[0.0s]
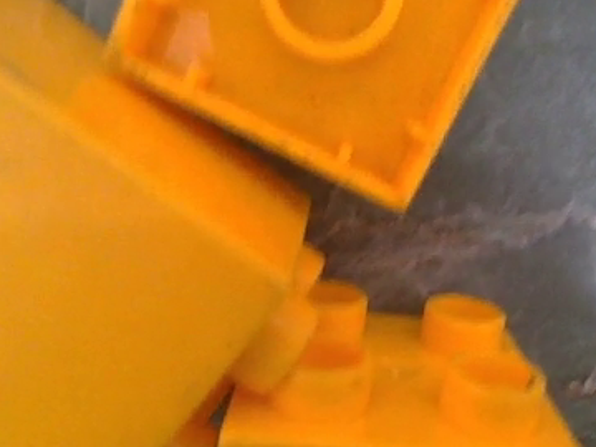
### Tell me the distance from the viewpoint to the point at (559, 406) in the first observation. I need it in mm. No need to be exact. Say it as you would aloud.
Eighty-three millimetres

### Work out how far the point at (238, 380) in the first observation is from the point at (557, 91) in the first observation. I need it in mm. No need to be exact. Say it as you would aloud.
Forty-eight millimetres

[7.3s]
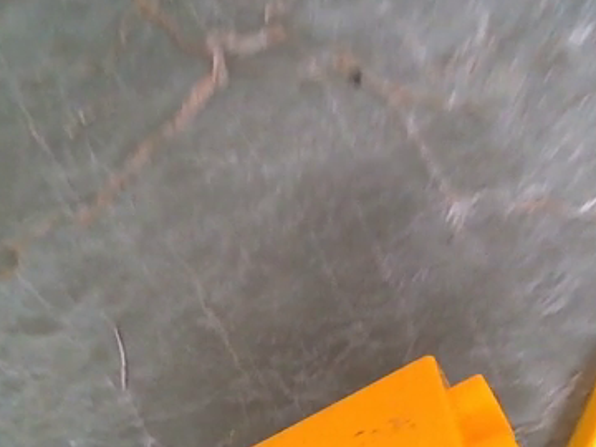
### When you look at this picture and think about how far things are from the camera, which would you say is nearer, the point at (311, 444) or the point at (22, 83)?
The point at (311, 444)

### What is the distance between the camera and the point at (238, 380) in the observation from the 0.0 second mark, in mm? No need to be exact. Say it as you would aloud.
Sixty-four millimetres

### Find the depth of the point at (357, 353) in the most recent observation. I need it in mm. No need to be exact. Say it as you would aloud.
One hundred twenty-two millimetres

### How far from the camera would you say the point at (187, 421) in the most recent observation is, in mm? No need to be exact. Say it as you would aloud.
One hundred twenty-five millimetres

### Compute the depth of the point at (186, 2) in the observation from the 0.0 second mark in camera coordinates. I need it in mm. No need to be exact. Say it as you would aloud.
Sixty-four millimetres

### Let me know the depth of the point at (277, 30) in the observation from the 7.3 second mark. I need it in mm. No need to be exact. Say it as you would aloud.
One hundred twenty-five millimetres

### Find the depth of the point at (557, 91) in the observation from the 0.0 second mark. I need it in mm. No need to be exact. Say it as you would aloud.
Seventy-four millimetres

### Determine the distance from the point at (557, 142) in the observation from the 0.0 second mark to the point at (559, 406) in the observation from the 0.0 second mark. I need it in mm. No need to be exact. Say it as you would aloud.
Thirty-six millimetres

